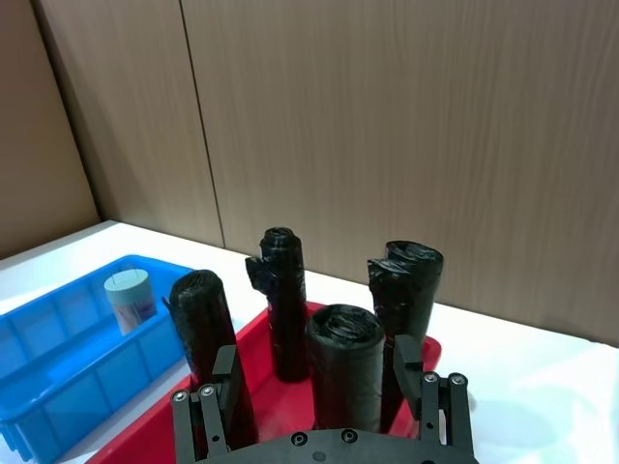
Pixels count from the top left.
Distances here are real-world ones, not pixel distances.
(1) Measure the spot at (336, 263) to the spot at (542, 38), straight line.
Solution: 36.9 centimeters
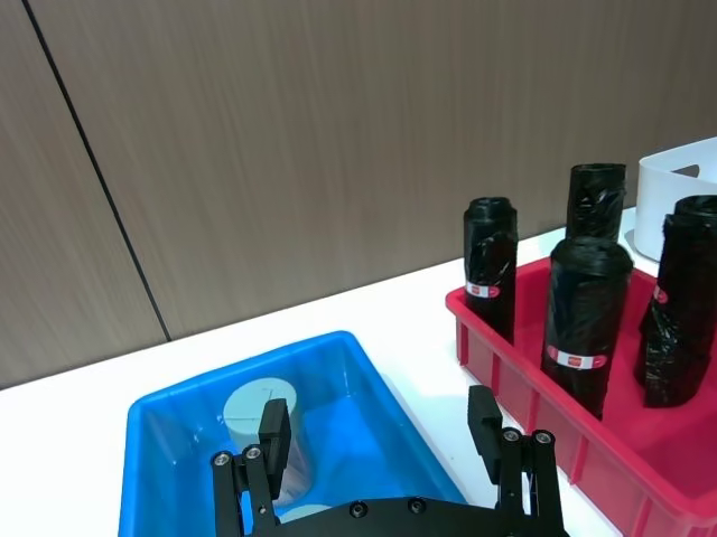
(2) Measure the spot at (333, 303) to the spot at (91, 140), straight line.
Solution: 30.4 centimeters
